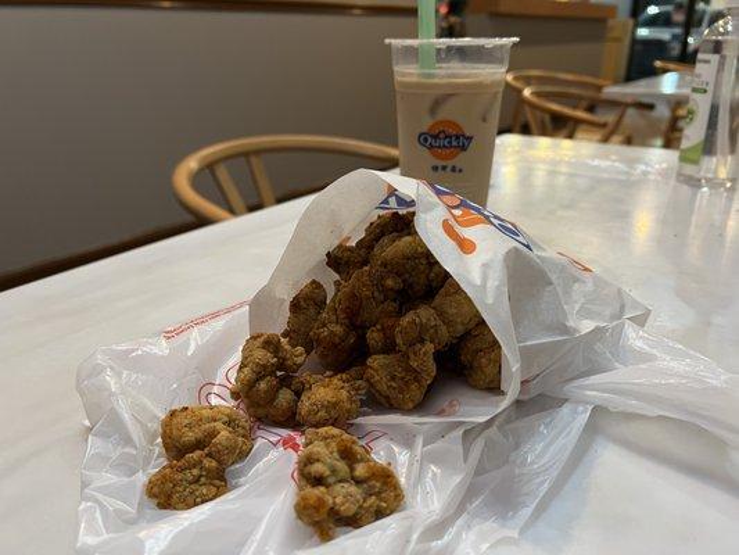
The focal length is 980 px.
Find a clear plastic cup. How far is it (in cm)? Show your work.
Pixel: (449, 108)
Endpoints: (448, 39), (455, 192)
Apparent size = sqrt((455 - 448)^2 + (192 - 39)^2) = 153 px
Actual size: about 10.4 cm
Distance = focal length * actual size / apparent size = 980 * 10.4 / 153 = 66.6 cm
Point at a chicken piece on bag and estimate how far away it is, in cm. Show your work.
Pixel: (343, 483)
Endpoints: (302, 450), (380, 518)
Apparent size = sqrt((380 - 302)^2 + (518 - 450)^2) = 103 px
Actual size: about 4.5 cm
Distance = focal length * actual size / apparent size = 980 * 4.5 / 103 = 42.8 cm
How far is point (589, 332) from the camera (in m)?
0.485
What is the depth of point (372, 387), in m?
0.470
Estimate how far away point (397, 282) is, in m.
0.482
